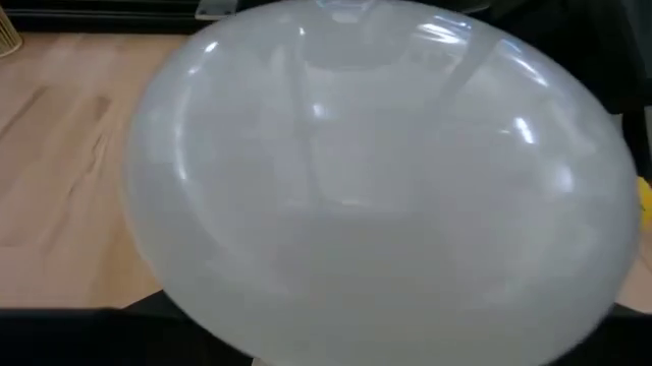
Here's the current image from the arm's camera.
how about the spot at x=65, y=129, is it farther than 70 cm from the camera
no
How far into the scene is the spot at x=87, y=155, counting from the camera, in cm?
About 28.8 cm from the camera.
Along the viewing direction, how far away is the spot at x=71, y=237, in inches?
9.2 in from the camera.
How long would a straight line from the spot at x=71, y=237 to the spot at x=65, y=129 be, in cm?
About 13.4 cm.
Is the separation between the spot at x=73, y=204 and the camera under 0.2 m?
no
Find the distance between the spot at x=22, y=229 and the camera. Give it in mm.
Around 235 mm.
